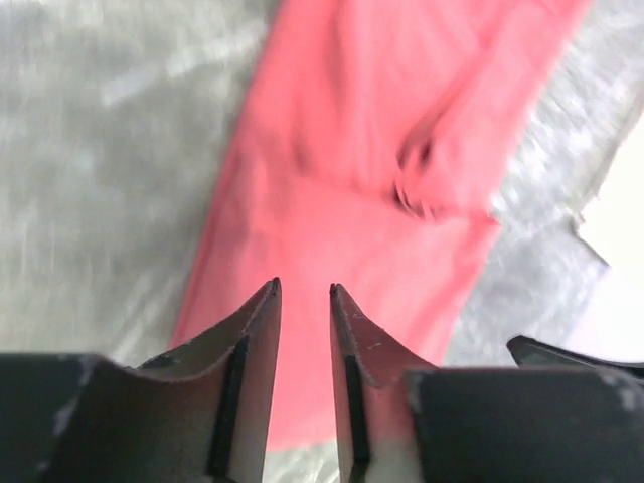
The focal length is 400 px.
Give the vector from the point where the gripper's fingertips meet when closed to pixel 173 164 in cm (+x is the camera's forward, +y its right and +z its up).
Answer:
(3.3, -6.2, 5.5)

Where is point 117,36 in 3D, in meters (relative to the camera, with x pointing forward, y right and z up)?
(0.151, -0.079, 0.080)

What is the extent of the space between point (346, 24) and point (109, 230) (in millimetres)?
154

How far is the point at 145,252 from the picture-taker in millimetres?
191

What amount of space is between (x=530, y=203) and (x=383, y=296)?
0.216 metres

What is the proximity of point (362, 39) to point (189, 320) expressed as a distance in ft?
0.594

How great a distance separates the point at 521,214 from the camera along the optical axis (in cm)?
40.6

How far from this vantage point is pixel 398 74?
0.784 feet

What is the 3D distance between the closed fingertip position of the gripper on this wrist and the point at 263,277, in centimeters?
8.5

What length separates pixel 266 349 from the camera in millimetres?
114

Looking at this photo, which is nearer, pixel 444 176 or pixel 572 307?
pixel 444 176

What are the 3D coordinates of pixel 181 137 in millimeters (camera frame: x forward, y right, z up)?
(180, -64, 49)

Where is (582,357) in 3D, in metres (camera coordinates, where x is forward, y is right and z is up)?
(0.256, 0.172, -0.075)

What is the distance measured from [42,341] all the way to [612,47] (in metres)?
0.516

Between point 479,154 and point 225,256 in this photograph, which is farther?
point 479,154

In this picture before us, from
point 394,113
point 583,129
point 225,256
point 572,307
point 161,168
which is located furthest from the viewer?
point 572,307

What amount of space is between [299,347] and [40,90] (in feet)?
0.655

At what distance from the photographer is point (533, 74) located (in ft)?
1.053

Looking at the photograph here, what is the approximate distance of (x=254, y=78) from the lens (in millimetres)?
188

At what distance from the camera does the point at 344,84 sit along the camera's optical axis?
0.213 m

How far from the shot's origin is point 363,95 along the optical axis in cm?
22.5

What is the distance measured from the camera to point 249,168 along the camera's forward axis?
0.668ft

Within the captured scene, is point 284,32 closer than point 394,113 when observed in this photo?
Yes

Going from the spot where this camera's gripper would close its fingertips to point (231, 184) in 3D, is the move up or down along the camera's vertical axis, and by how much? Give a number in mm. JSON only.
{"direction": "up", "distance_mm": 48}

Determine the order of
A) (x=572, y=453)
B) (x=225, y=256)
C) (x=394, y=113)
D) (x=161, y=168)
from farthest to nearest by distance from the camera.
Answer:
1. (x=394, y=113)
2. (x=225, y=256)
3. (x=161, y=168)
4. (x=572, y=453)

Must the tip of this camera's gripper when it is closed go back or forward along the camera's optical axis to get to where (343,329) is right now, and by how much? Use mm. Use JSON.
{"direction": "back", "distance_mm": 51}
